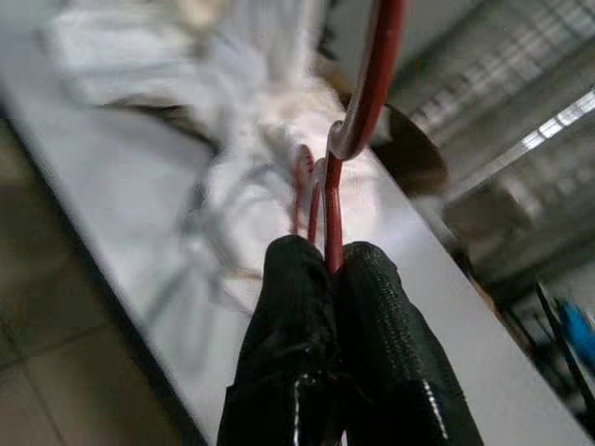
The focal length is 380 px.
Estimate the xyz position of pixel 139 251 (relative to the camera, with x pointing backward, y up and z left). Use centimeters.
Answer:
(-21.0, -1.9, 8.9)

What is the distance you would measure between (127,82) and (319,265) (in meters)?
0.24

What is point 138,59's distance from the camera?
28.4 centimetres

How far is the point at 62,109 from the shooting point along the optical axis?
0.24 m

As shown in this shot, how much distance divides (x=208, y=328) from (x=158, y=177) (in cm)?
11.1

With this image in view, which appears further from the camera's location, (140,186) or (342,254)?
(140,186)

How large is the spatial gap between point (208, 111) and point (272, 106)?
0.11m

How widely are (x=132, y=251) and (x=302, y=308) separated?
6.68 inches

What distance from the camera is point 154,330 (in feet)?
0.61

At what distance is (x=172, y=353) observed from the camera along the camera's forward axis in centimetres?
18.5

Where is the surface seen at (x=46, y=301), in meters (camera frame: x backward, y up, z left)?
(-0.865, -0.195, 0.586)

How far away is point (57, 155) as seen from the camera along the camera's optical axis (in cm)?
21.4

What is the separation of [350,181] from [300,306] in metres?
0.35

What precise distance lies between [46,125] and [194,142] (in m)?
0.11

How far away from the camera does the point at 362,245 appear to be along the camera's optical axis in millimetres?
88

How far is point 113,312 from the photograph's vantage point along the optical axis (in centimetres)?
19.1

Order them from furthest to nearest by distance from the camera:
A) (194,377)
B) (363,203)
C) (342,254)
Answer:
(363,203)
(194,377)
(342,254)

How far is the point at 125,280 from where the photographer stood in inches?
7.59

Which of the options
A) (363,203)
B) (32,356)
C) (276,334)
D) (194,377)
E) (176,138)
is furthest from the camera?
(32,356)

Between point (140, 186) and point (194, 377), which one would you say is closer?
point (194, 377)

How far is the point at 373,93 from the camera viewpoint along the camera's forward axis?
0.07 meters

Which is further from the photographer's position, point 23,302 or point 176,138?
point 23,302

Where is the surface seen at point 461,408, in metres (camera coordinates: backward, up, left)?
(-0.057, -0.029, -0.025)
